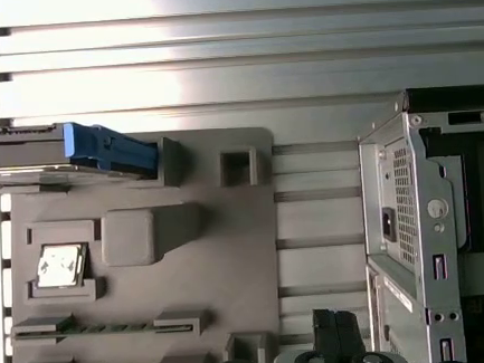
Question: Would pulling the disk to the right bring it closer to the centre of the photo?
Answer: yes

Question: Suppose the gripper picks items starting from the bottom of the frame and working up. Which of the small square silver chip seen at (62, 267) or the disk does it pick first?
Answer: the small square silver chip

